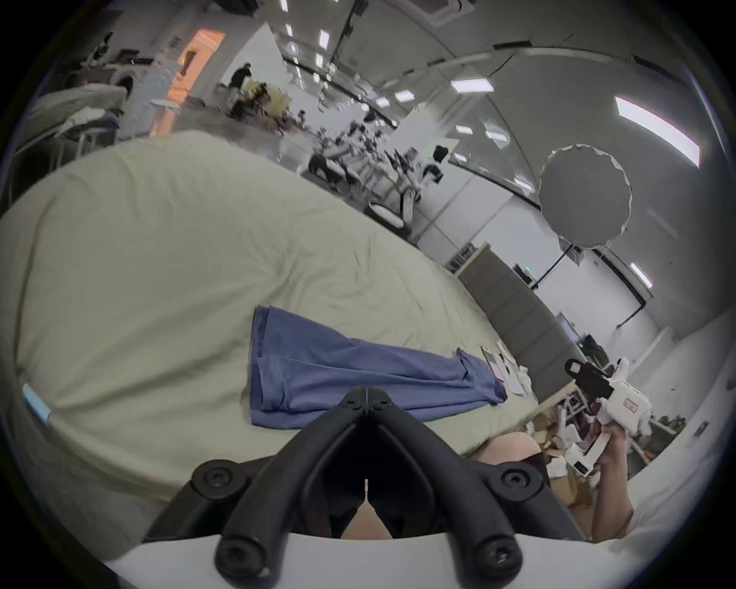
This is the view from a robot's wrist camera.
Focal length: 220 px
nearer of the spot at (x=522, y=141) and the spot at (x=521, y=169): The spot at (x=522, y=141).
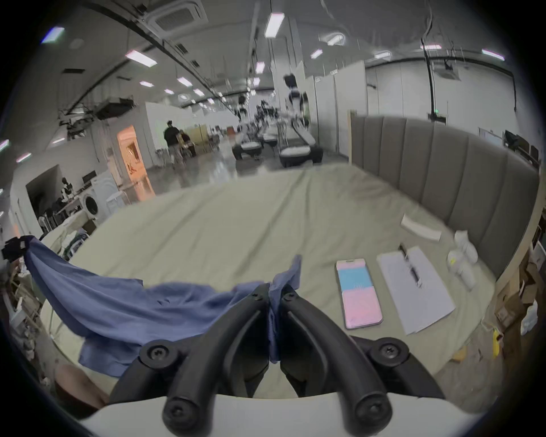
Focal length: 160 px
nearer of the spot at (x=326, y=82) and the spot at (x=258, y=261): The spot at (x=258, y=261).
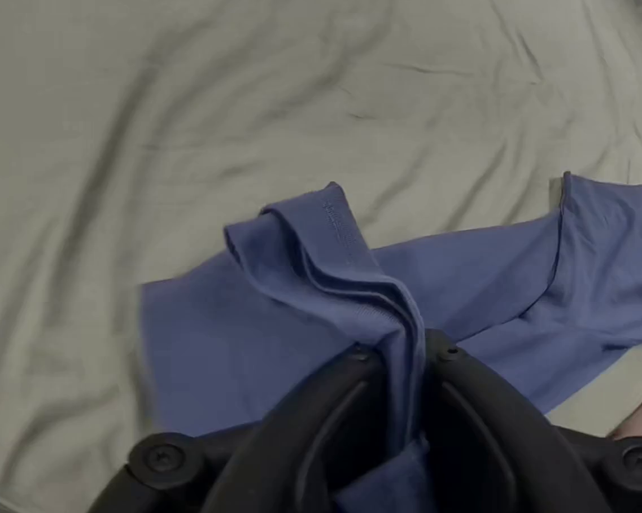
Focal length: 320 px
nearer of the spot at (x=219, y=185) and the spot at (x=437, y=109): The spot at (x=219, y=185).
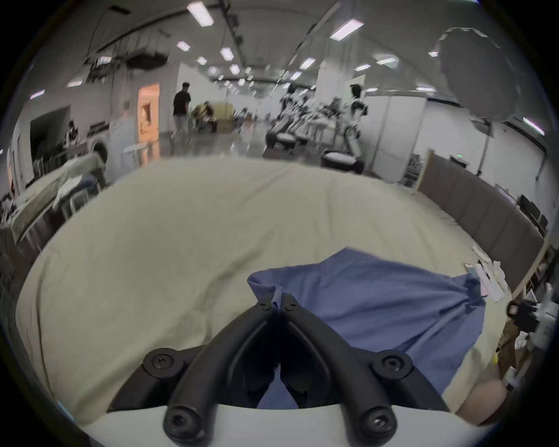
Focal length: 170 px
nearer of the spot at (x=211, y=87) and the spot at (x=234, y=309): The spot at (x=234, y=309).
